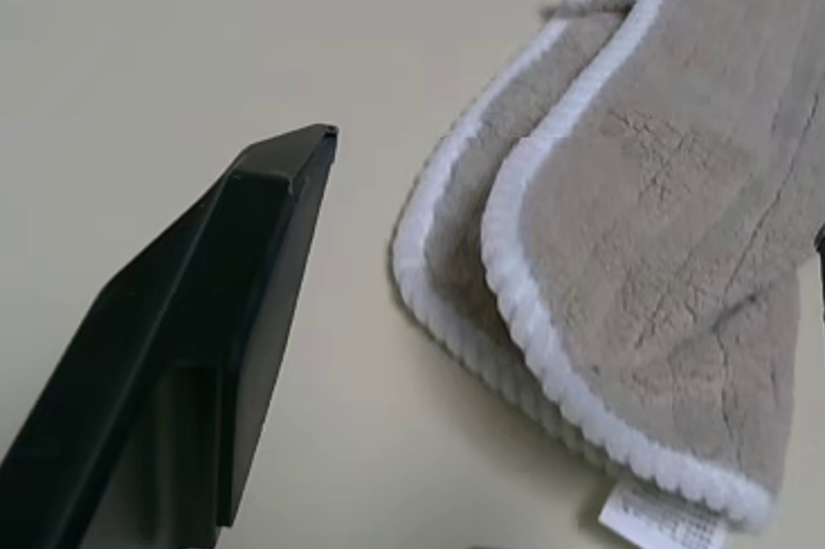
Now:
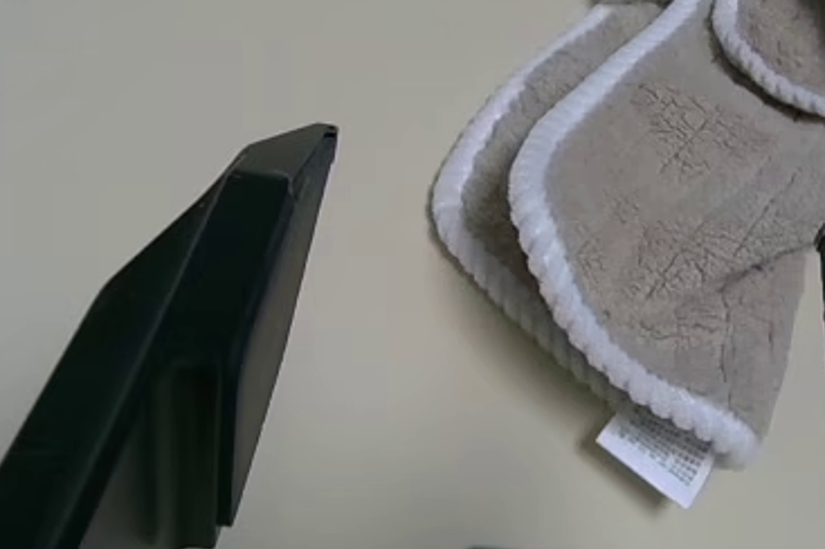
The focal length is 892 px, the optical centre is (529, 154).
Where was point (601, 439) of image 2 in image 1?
[604, 517]
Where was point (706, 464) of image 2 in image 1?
[720, 531]
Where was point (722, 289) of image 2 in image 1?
[716, 327]
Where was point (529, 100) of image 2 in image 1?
[489, 136]
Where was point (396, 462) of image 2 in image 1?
out of view
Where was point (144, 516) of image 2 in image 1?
on the gripper
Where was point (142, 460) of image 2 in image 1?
on the gripper
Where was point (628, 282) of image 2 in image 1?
[615, 332]
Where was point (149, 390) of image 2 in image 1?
on the gripper
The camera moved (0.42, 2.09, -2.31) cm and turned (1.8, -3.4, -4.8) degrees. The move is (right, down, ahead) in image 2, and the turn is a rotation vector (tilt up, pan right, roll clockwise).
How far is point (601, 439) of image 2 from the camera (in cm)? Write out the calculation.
In image 1: (604, 517)
Lens distortion: small
With the camera's turn undone = (604, 517) rotated by (-1.8, 3.4, 4.8) degrees = (626, 560)
Shift in y = 560 − 439 = 121 px
Pixels from centre = 560 − 154 = 406 px
Depth = (focal length × move down − pixels from centre × move ahead) ÷ shift = (892 × 2.09 − 406 × (-2.31)) ÷ 121 = (1864.28 − (-937.86)) ÷ 121 = 2802.14 ÷ 121 = 23.2 cm
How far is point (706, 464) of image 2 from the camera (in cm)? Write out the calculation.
In image 1: (720, 531)
Lens distortion: small
With the camera's turn undone = (720, 531) rotated by (-1.8, 3.4, 4.8) degrees = (745, 587)
Shift in y = 587 − 464 = 123 px
Pixels from centre = 587 − 154 = 433 px
Depth = (focal length × move down − pixels from centre × move ahead) ÷ shift = (892 × 2.09 − 433 × (-2.31)) ÷ 123 = (1864.28 − (-1000.23)) ÷ 123 = 2864.51 ÷ 123 = 23.3 cm
